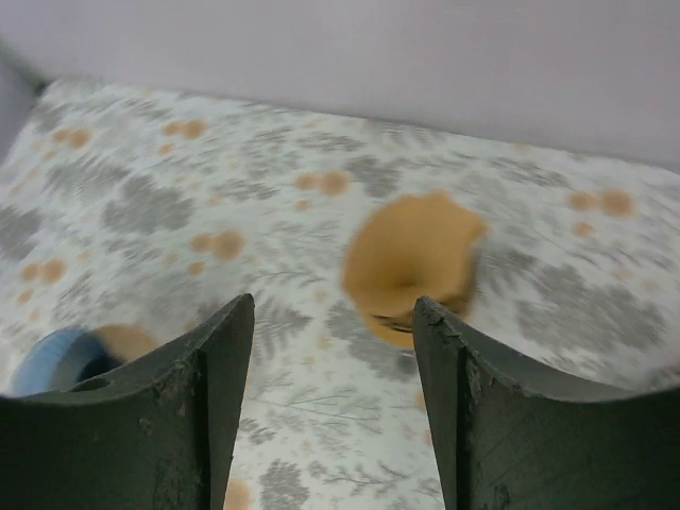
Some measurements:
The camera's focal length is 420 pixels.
The distance from the surface at <69, 357> to the surface at <542, 200> is 55.2 centimeters.
In this photo, of the filter seen at <409, 260> and the surface at <129, 62>, the one closer to the camera is the filter seen at <409, 260>.
The direct distance between the surface at <389, 350> and the filter seen at <409, 260> works out to 17.4 centimeters.
The nearer to the camera, of the surface at <542, 200> and the surface at <69, 357>, is the surface at <69, 357>.
Judging by eye, the surface at <490, 372> is 8.1 centimeters from the camera.
In camera coordinates, the surface at <23, 332> has a depth of 59.5 centimeters.
The camera is separated from the surface at <389, 350> by 49.7 centimeters.
Along the camera's viewing axis, the surface at <334, 486> is 45.7 centimeters out.
